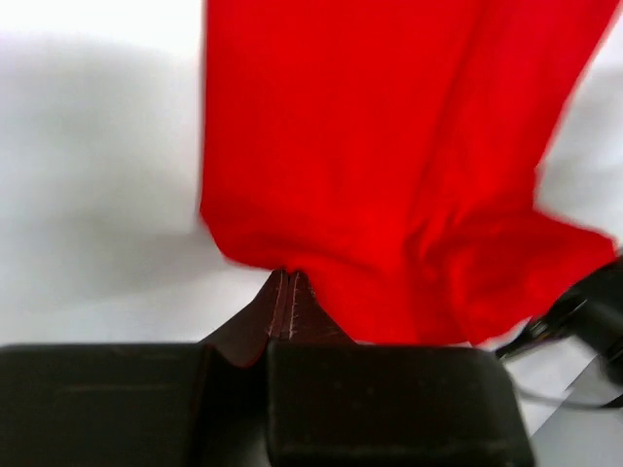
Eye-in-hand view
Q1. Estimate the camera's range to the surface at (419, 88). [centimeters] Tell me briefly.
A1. The surface at (419, 88) sits about 19.2 centimeters away.

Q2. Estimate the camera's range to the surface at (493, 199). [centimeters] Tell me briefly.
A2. The surface at (493, 199) sits about 25.7 centimeters away.

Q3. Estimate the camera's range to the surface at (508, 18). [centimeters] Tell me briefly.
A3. The surface at (508, 18) sits about 19.1 centimeters away.

